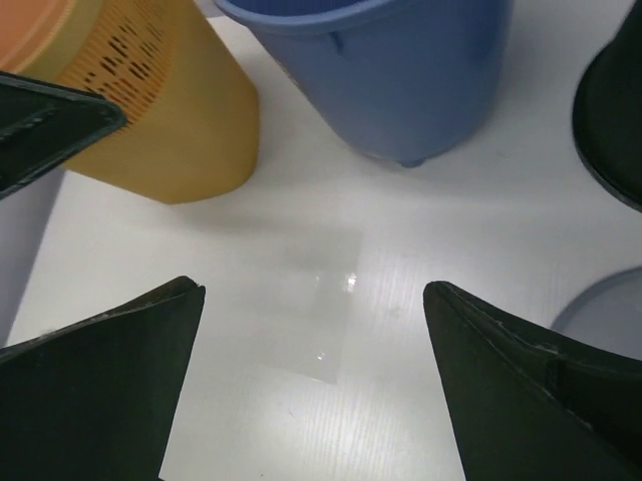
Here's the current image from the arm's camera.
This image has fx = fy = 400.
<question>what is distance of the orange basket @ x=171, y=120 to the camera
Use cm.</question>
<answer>~42.7 cm</answer>
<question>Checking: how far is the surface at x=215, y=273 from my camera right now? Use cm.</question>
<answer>~53.3 cm</answer>
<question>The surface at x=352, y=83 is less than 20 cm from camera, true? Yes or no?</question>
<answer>no</answer>
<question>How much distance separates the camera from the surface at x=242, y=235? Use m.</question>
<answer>~0.533 m</answer>
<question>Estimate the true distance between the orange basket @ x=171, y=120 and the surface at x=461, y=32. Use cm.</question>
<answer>~30.0 cm</answer>
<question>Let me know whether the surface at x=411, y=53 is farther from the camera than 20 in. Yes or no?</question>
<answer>no</answer>
